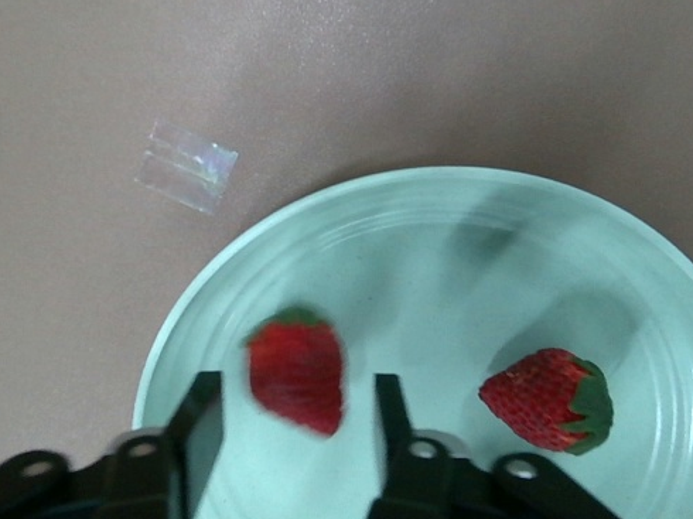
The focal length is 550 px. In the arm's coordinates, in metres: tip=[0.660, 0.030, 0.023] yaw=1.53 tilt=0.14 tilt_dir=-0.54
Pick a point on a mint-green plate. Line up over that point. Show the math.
Mint-green plate: at (447, 273)
Spot straight below the gripper: (300, 388)
Error right in the image ≈ 0.048 m
Error up in the image ≈ 0.032 m
Image right, in the arm's axes = (cos(yaw), sin(yaw)) = (cos(1.53), sin(1.53)) = (0.041, 0.999)
Image up, in the arm's axes = (-sin(yaw), cos(yaw)) = (-0.999, 0.041)
Move = error right × image right + error up × image up = 0.048 × (0.041, 0.999) + 0.032 × (-0.999, 0.041) = (-0.030, 0.049) m
Target = tip + move = (0.660, 0.030) + (-0.030, 0.049) = (0.630, 0.079) m
Distance to move = √((-0.030)² + 0.049²) = 0.057 m
Lined up already (within 0.02 m)? 0.057 ≥ 0.02, so no
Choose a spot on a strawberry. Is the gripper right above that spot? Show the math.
Strawberry: at (550, 395)
Spot straight below the gripper: (300, 388)
Error right in the image ≈ 0.077 m
Error up in the image ≈ 0.001 m
Image right, in the arm's axes = (cos(yaw), sin(yaw)) = (cos(1.53), sin(1.53)) = (0.041, 0.999)
Image up, in the arm's axes = (-sin(yaw), cos(yaw)) = (-0.999, 0.041)
Move = error right × image right + error up × image up = 0.077 × (0.041, 0.999) + 0.001 × (-0.999, 0.041) = (0.002, 0.077) m
Target = tip + move = (0.660, 0.030) + (0.002, 0.077) = (0.662, 0.107) m
Distance to move = √(0.002² + 0.077²) = 0.077 m
Lined up (within 0.02 m)? 0.077 ≥ 0.02, so no
